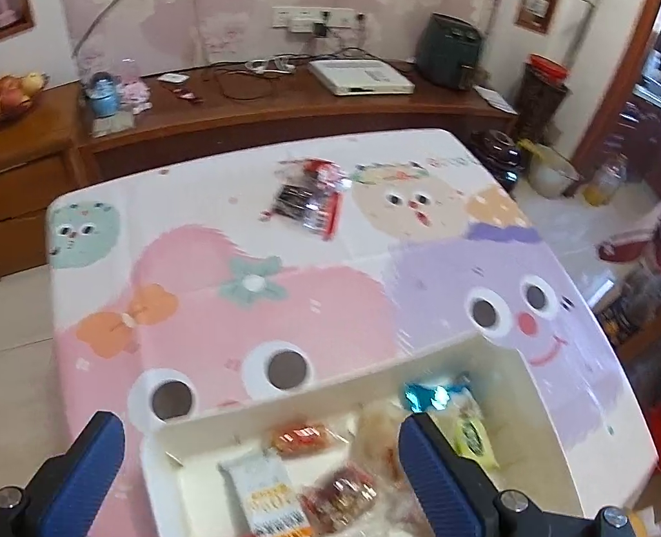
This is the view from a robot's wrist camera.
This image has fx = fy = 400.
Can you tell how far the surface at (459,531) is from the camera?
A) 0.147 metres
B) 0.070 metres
B
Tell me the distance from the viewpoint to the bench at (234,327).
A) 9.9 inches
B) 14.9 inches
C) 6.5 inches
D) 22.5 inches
B
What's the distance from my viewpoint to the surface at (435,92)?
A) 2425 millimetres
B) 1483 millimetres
B
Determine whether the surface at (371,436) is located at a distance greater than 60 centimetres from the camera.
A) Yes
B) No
B
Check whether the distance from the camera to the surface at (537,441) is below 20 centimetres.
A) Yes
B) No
B
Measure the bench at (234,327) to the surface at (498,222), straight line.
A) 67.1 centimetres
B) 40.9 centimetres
B
